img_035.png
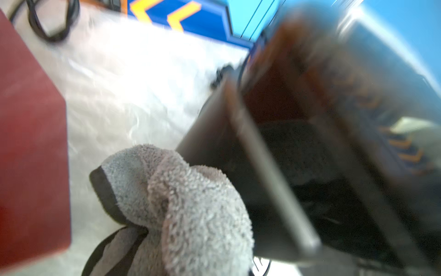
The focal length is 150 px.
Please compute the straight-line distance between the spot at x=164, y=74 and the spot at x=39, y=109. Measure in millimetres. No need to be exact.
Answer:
192
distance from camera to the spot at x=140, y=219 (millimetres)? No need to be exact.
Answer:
67
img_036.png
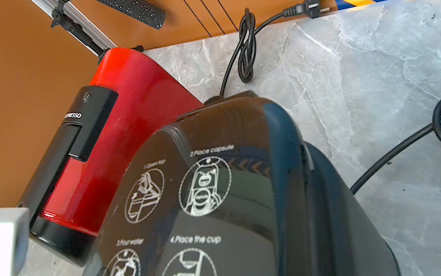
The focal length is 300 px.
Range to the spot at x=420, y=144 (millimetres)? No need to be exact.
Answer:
301
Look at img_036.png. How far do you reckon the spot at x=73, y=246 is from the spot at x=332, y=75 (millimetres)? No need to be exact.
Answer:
360
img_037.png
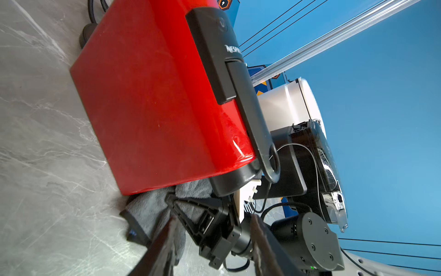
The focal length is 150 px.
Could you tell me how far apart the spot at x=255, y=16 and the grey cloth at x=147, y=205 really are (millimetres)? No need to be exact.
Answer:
595
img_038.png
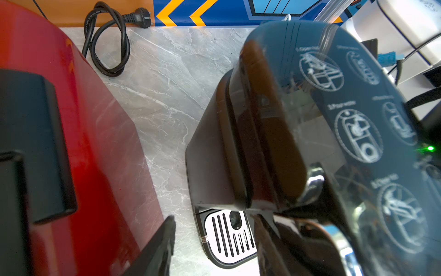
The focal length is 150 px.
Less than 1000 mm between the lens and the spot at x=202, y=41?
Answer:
Yes
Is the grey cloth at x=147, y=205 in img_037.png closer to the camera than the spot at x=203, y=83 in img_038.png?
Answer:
Yes
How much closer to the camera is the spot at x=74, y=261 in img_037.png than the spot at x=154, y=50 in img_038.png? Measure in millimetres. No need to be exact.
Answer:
173
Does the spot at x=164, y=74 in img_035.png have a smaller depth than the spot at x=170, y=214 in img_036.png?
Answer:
No
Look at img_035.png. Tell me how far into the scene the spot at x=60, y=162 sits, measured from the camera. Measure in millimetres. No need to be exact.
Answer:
189
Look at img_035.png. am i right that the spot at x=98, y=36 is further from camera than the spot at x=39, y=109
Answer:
Yes
